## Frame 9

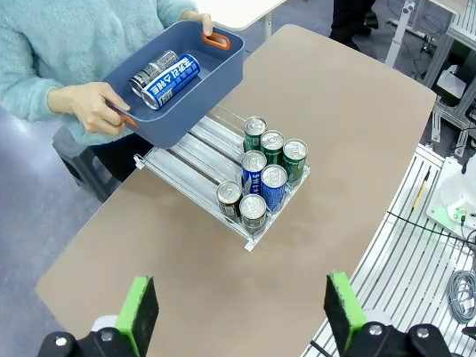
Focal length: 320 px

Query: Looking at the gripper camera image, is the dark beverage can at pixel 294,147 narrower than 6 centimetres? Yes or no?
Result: yes
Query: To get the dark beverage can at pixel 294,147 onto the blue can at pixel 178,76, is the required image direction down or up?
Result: up
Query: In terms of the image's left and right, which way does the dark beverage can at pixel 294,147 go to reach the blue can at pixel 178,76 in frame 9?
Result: left
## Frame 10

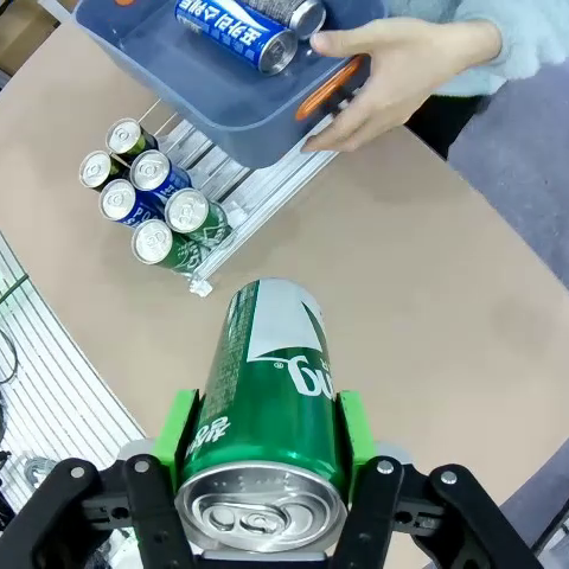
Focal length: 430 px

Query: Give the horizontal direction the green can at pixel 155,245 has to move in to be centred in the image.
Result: right
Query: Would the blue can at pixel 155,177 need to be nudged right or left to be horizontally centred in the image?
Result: right
